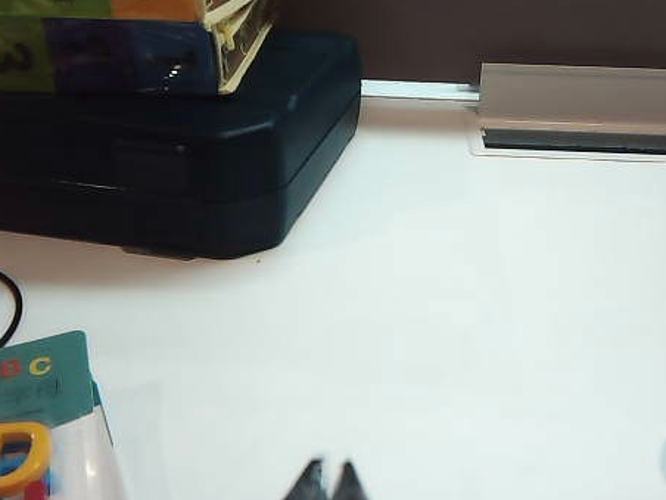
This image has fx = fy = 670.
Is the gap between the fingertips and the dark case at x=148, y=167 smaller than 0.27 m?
No.
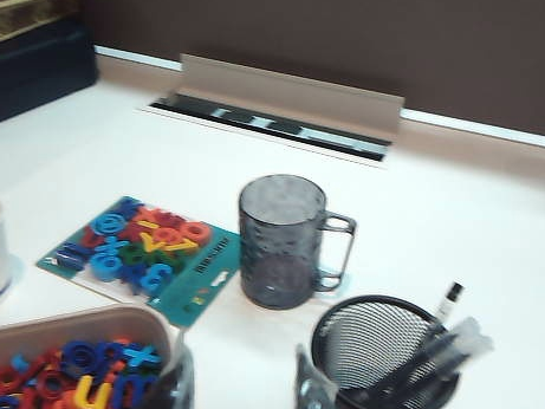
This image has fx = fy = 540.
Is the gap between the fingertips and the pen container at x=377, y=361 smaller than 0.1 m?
No.
